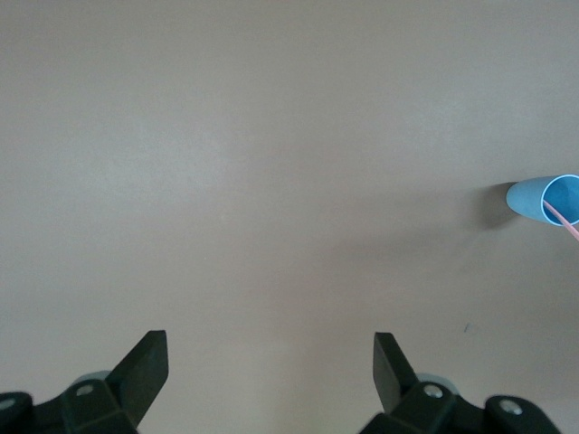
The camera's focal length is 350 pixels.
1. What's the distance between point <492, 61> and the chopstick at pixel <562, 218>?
Approx. 11.1 inches
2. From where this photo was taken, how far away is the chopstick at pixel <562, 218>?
Approx. 20.7 inches
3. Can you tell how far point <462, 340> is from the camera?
Approx. 25.7 inches
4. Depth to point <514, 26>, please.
Approx. 23.0 inches
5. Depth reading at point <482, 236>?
Approx. 24.8 inches
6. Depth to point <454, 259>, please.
Approx. 24.9 inches
